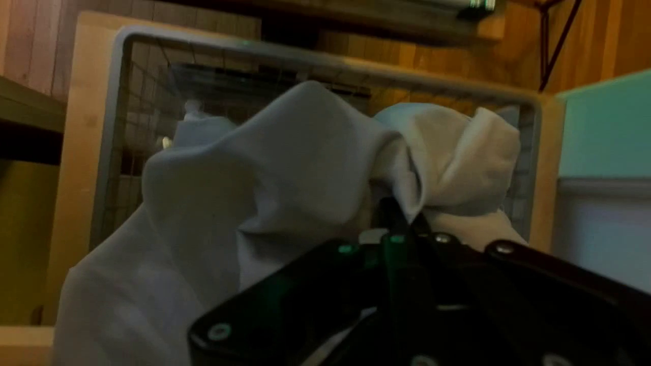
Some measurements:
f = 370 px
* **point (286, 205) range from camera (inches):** 5.9
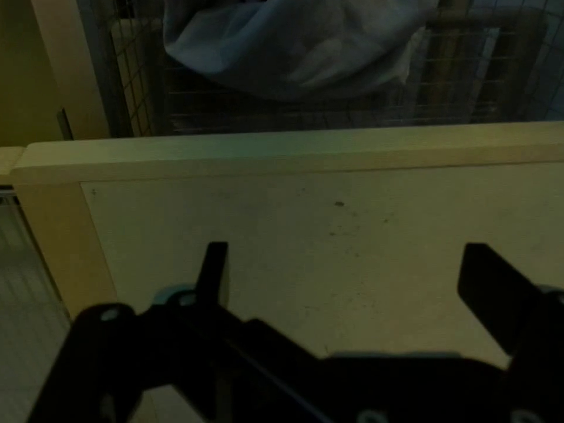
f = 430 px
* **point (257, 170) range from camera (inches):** 11.8
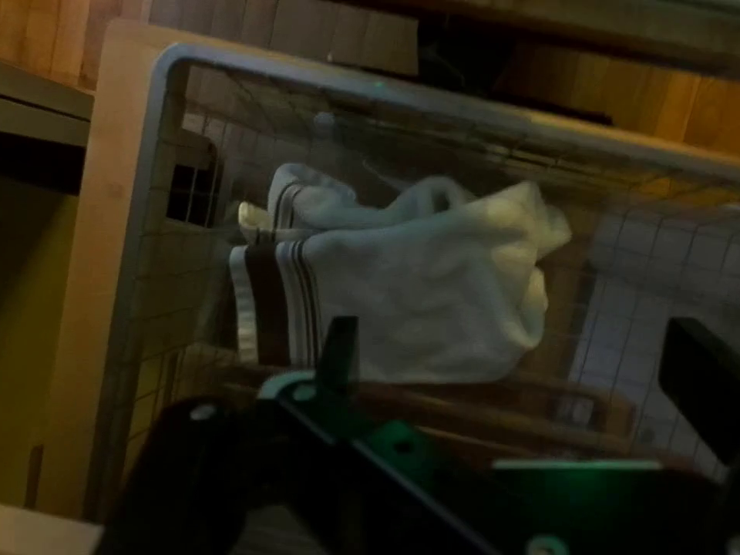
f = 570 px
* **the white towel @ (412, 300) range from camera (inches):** 19.8
